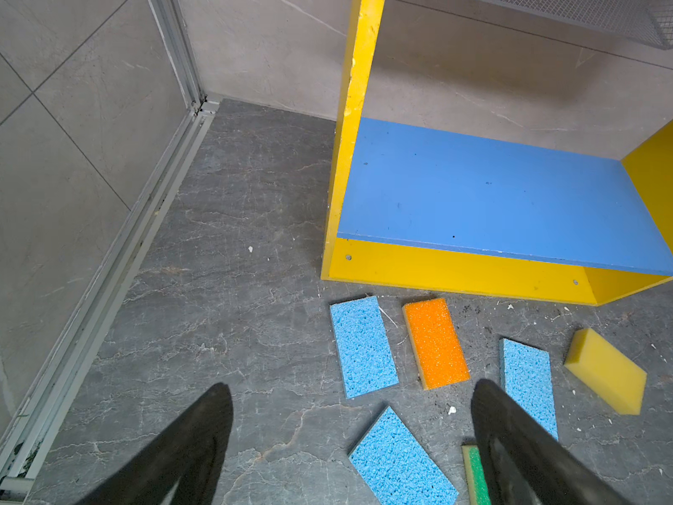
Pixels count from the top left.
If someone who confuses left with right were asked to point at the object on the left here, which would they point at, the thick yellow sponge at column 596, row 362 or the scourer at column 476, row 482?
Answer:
The thick yellow sponge
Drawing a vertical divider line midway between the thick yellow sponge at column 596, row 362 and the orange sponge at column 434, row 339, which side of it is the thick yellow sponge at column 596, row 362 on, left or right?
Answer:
Right
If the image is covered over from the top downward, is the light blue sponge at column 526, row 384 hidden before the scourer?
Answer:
Yes
